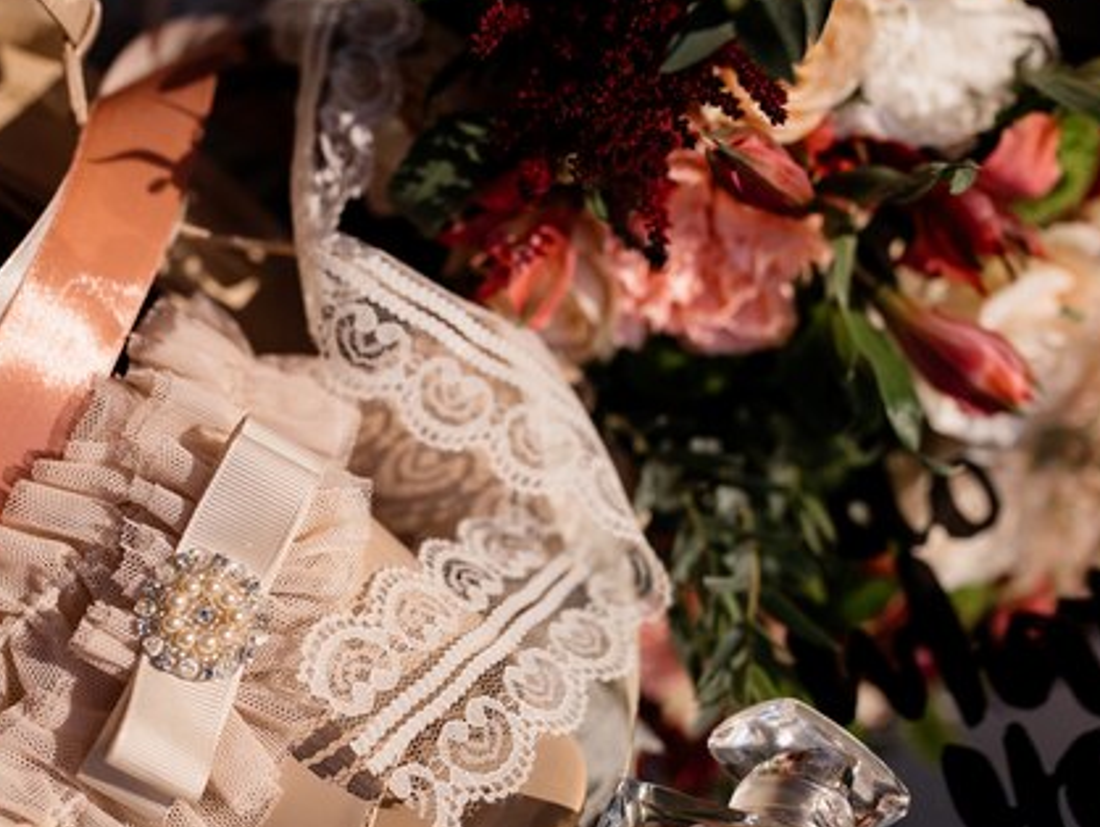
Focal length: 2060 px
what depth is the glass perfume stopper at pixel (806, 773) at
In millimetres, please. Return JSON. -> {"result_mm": 333}
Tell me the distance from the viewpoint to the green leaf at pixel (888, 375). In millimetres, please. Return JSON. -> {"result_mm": 376}
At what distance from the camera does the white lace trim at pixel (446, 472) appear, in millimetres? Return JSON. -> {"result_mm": 371}
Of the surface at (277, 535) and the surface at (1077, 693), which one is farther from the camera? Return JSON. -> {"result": "surface at (1077, 693)"}
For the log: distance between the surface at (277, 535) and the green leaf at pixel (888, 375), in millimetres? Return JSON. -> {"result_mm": 121}
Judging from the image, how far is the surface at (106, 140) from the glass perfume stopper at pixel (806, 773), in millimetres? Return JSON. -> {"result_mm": 168}
